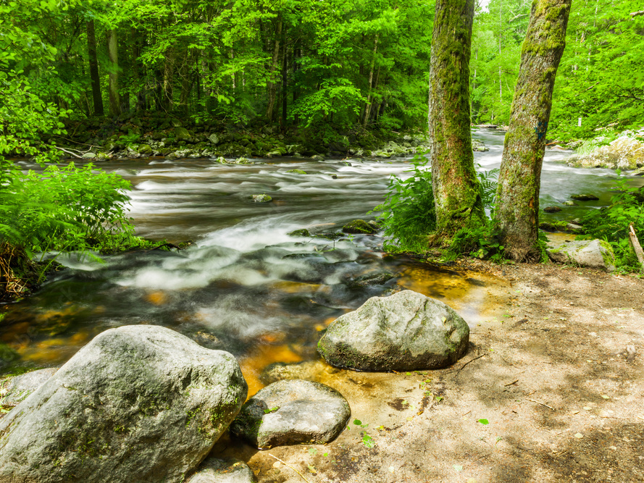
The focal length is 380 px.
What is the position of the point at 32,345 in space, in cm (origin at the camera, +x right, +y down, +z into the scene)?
(-304, 109, 391)

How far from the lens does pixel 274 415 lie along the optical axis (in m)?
2.94

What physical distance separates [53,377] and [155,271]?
154 inches

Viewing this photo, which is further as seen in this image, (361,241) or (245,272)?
(361,241)

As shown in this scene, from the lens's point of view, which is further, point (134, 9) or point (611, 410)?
point (134, 9)

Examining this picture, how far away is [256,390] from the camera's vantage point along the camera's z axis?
3.51 metres

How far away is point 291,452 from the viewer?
8.99 feet

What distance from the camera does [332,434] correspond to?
283 centimetres

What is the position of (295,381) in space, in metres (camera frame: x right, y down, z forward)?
(-0.23, 1.25, 3.39)

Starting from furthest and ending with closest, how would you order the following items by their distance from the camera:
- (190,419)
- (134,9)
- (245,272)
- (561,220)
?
1. (134,9)
2. (561,220)
3. (245,272)
4. (190,419)

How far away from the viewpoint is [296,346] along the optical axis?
14.0 feet

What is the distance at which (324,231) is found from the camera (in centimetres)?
879

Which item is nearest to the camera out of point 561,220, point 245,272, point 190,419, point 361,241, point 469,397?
point 190,419

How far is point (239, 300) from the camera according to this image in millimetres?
5348

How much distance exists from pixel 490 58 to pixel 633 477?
55769mm

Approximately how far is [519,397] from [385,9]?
23953 millimetres

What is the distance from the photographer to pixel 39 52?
18.5 ft

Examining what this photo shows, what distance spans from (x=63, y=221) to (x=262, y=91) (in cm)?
2659

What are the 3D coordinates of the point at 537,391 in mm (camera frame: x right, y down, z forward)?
(1748, 1217, 3155)

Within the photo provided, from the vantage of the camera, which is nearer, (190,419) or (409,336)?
(190,419)

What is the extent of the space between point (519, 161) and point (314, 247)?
380 centimetres

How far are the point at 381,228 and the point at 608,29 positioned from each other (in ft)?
23.3

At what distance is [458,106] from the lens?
6088 mm
